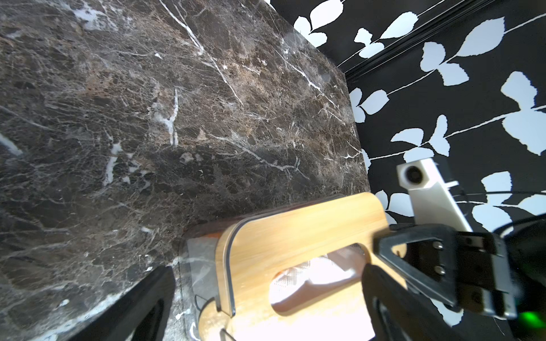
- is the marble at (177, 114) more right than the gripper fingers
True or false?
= False
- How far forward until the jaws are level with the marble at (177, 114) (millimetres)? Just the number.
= 172
